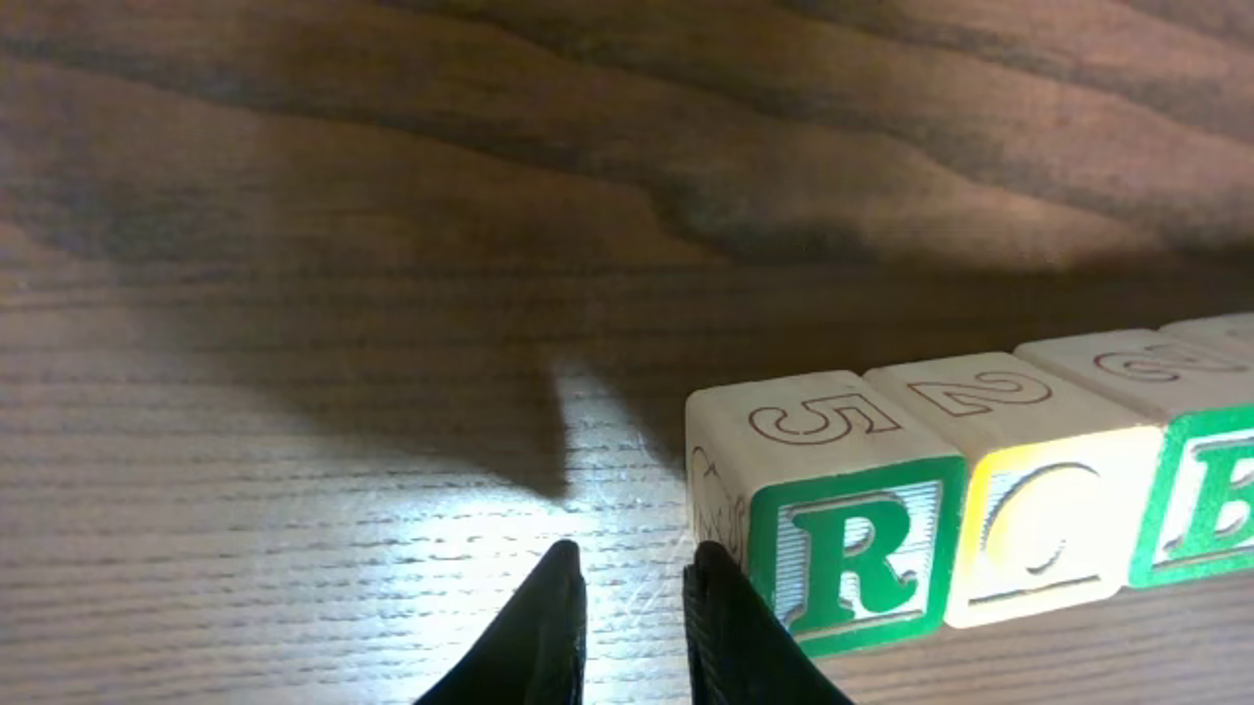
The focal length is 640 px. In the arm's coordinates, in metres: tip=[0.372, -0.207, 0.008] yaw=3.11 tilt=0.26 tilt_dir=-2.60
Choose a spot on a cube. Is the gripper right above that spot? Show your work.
Cube: at (825, 478)
Where the gripper would land: (604, 516)
Offset right in the picture ≈ 0.022 m
Offset up in the picture ≈ 0.022 m
Picture right, in the arm's axes = (cos(yaw), sin(yaw)) = (cos(3.11), sin(3.11)) = (-1.000, 0.032)
Picture up, in the arm's axes = (-sin(yaw), cos(yaw)) = (-0.032, -1.000)
Move = offset right × picture right + offset up × picture up = 0.022 × (-1.000, 0.032) + 0.022 × (-0.032, -1.000) = (-0.023, -0.021) m
Target = tip + move = (0.372, -0.207) + (-0.023, -0.021) = (0.349, -0.228) m
Distance to move = √((-0.023)² + (-0.021)²) = 0.031 m
Lined up (within 0.02 m)? 0.031 ≥ 0.02, so no
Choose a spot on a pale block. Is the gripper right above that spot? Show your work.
Pale block: at (1164, 375)
Where the gripper would land: (604, 516)
Offset right in the picture ≈ 0.086 m
Offset up in the picture ≈ 0.029 m
Picture right, in the arm's axes = (cos(yaw), sin(yaw)) = (cos(3.11), sin(3.11)) = (-1.000, 0.032)
Picture up, in the arm's axes = (-sin(yaw), cos(yaw)) = (-0.032, -1.000)
Move = offset right × picture right + offset up × picture up = 0.086 × (-1.000, 0.032) + 0.029 × (-0.032, -1.000) = (-0.087, -0.026) m
Target = tip + move = (0.372, -0.207) + (-0.087, -0.026) = (0.285, -0.233) m
Distance to move = √((-0.087)² + (-0.026)²) = 0.091 m
Lined up (within 0.02 m)? 0.091 ≥ 0.02, so no
